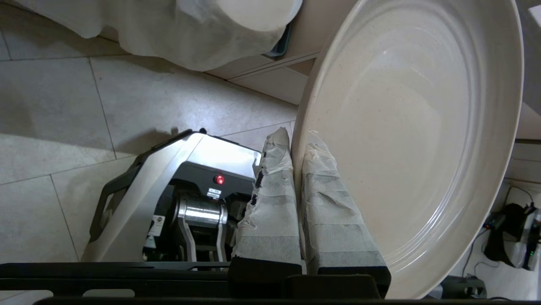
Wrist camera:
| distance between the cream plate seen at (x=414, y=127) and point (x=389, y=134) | 2.1 centimeters |
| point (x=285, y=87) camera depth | 92.3 centimeters |
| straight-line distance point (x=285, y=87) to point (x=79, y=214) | 78.0 centimeters |
